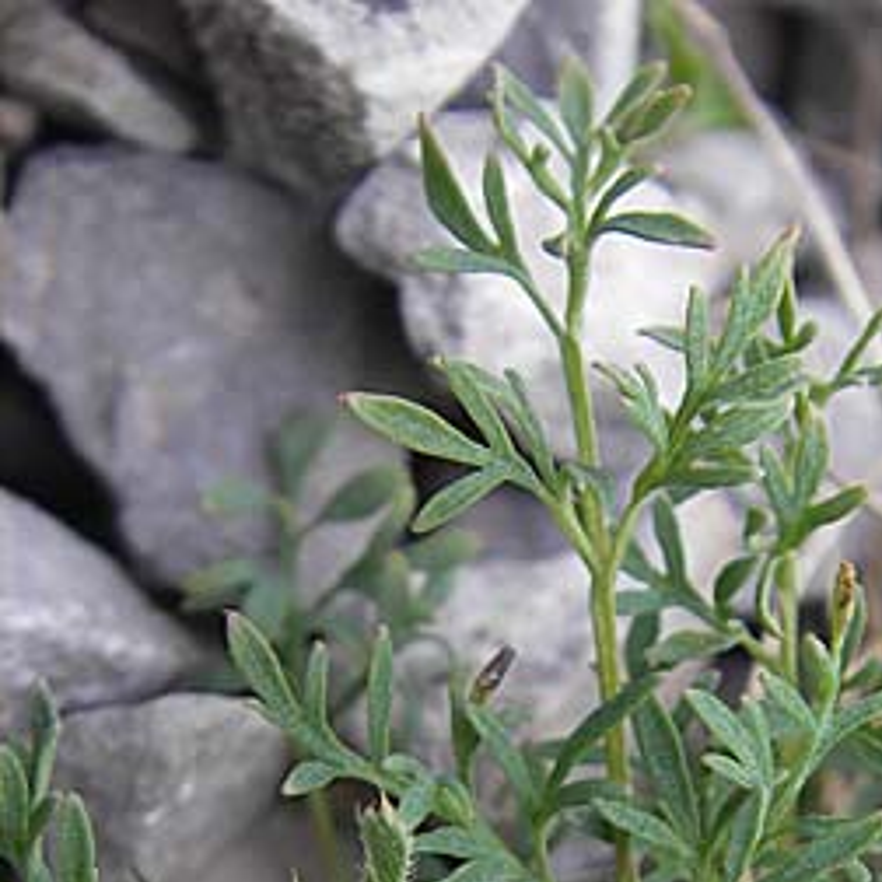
the limestone rock at (502, 302) depth estimate (inches)	13.5
